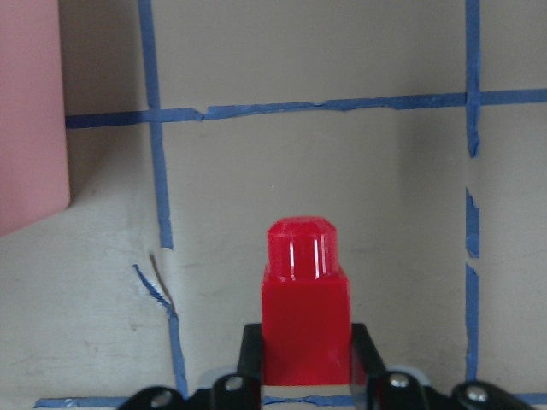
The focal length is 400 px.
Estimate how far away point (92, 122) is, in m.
0.308
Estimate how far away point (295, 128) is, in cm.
29.9
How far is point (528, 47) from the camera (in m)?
0.281
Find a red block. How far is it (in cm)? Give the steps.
Location: (306, 320)
Opposite edges: (306, 216), (306, 384)
Span in the image = 384 - 216 = 168 px
Actual span ≈ 6.1 cm
Depth = focal length × actual span / span in the image = 400 × 6.1 / 168 = 14.5 cm
